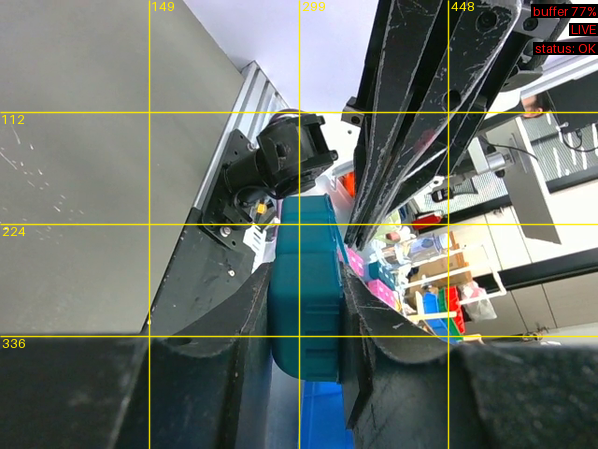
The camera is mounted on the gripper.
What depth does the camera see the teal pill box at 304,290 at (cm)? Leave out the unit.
11.1
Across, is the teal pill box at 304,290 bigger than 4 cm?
No
